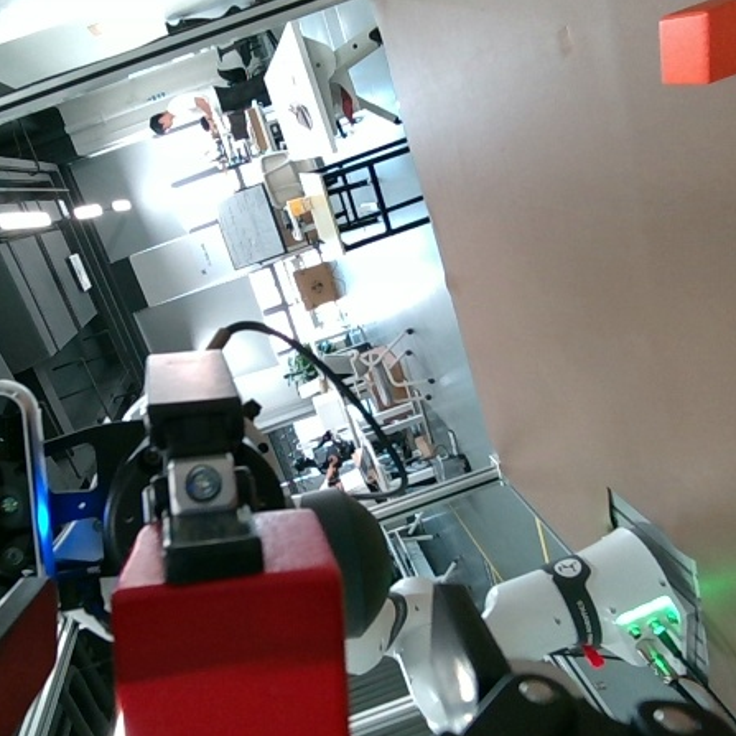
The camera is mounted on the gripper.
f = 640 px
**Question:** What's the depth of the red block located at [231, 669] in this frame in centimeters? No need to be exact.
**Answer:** About 13 centimeters

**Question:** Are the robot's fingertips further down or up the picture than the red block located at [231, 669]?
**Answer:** Up

